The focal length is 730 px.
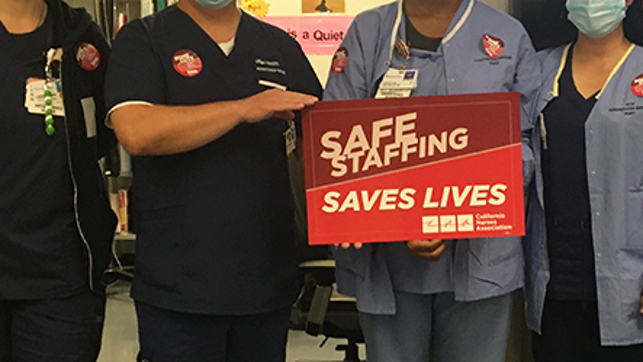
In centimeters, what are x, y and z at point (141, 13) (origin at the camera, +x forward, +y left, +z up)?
(583, 142, 133)

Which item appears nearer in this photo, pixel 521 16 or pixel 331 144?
pixel 331 144

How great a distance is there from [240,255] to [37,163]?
498mm

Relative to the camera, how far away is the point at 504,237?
1.73 metres

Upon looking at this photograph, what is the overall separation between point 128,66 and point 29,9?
1.06 ft

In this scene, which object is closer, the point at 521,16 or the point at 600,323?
the point at 600,323

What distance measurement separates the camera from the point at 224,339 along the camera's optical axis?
5.75 feet

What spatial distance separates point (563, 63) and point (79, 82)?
3.92ft

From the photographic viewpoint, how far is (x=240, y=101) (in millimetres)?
1599

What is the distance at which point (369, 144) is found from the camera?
1.61 m

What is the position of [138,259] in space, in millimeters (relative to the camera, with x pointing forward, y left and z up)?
(1742, 416, -176)

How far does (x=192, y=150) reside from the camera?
1.66 m

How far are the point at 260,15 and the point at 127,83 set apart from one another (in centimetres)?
283

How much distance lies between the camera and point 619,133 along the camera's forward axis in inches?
66.7

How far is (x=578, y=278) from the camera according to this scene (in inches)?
69.7

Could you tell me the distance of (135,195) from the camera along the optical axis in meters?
1.72

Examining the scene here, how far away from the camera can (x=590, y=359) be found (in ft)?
6.07

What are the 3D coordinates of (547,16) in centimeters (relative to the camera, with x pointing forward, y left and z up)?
(214, -69, 50)

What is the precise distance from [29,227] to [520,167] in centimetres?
111

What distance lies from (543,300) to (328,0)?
215 inches
